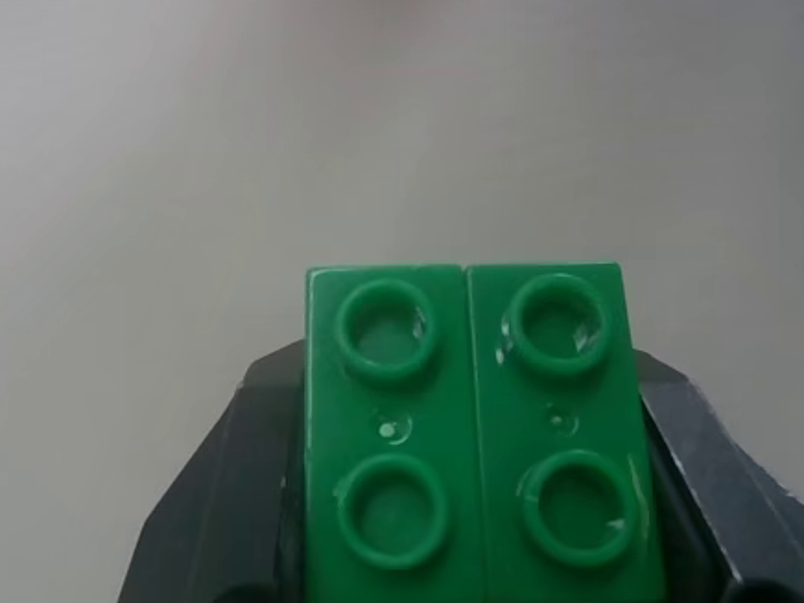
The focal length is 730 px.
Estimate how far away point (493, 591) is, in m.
0.068
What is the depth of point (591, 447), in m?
0.070
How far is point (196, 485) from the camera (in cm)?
6.8
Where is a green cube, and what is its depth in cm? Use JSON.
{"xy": [391, 471], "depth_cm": 6.8}
